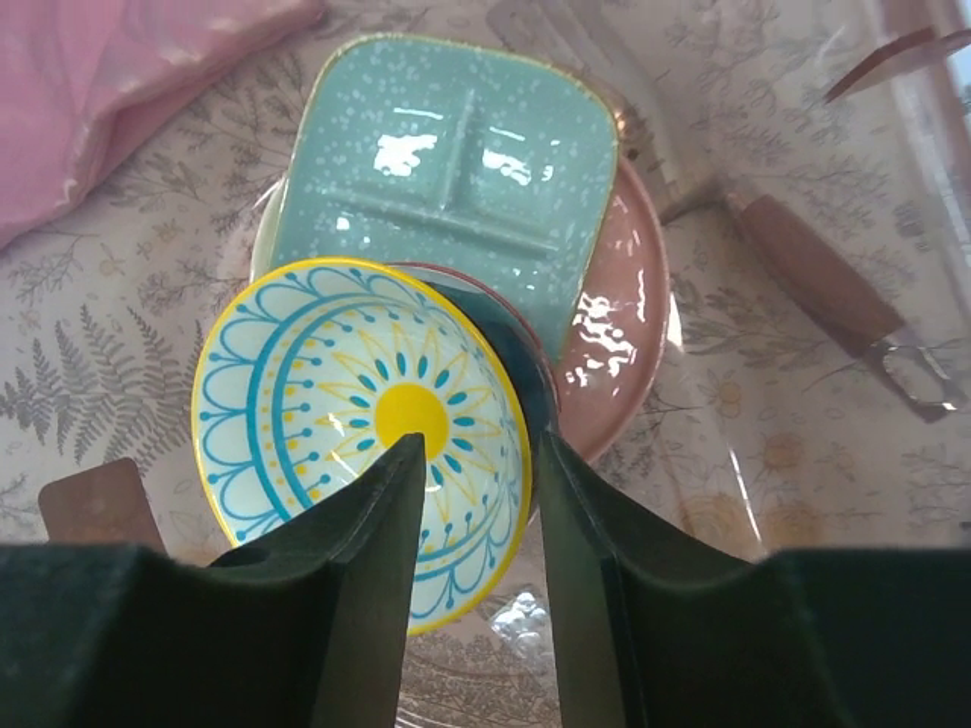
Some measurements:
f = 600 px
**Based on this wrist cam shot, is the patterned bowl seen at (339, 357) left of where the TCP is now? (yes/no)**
Yes.

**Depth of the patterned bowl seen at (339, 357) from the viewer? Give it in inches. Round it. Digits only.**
9

